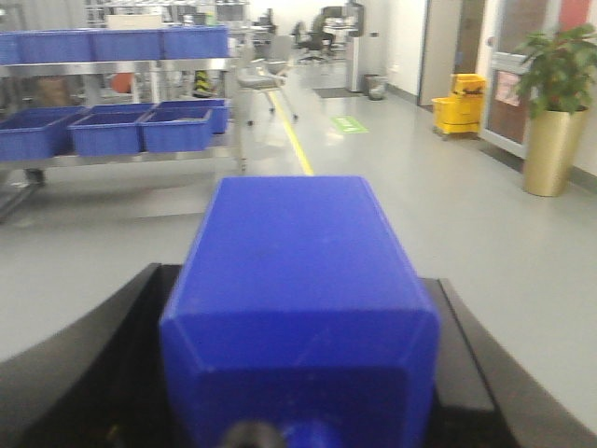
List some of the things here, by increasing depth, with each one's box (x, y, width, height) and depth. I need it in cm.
blue plastic bin: [17, 30, 76, 33]; 231.4 cm
blue plastic bin: [90, 29, 71, 32]; 234.7 cm
blue plastic bin: [161, 25, 68, 35]; 238.3 cm
blue plastic bin: [0, 107, 86, 54]; 238.7 cm
blue plastic bin: [69, 113, 76, 44]; 241.5 cm
blue plastic bin: [140, 107, 72, 45]; 243.6 cm
gold planter: [523, 110, 65, 86]; 274.7 cm

